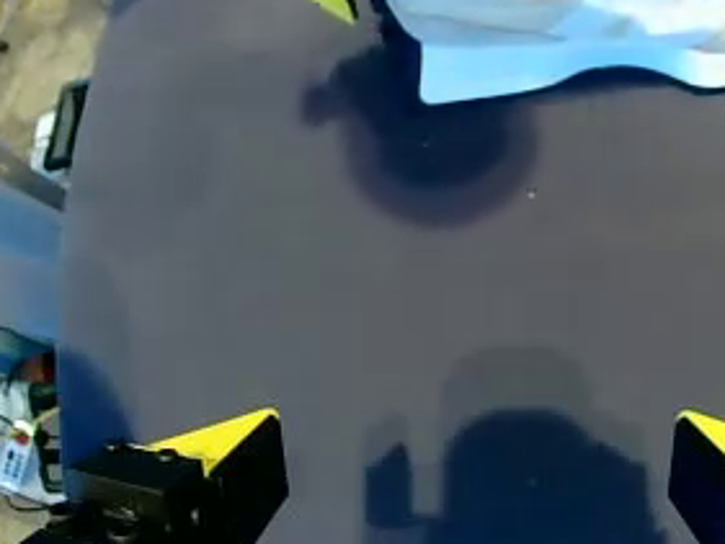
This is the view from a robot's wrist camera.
the spot at x=243, y=1 distance to camera: 342 millimeters
the spot at x=651, y=310 range from camera: 225 millimeters
distance camera to the spot at x=156, y=215: 317 millimeters
sensor-to-spot at x=651, y=333 distance: 223 millimeters
viewer distance to the spot at x=34, y=390: 856 millimeters
the spot at x=715, y=302 to the spot at x=651, y=333 straight line: 36 millimeters
